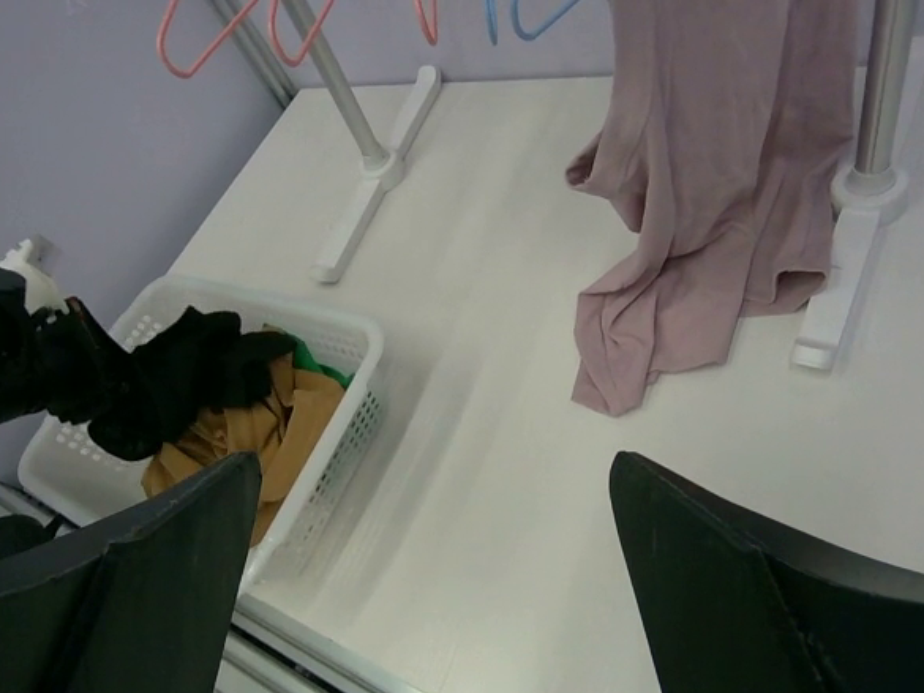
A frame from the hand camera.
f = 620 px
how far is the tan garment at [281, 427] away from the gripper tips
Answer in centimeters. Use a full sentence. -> The separation between the fingertips and the tan garment at [281, 427] measures 40.0 cm.
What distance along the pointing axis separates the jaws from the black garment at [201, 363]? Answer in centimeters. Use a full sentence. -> Only counting the approach direction, the black garment at [201, 363] is forward of the fingertip plane by 27.4 cm.
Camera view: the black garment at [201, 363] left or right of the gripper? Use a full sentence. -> To line up with the black garment at [201, 363], the gripper must shift left.
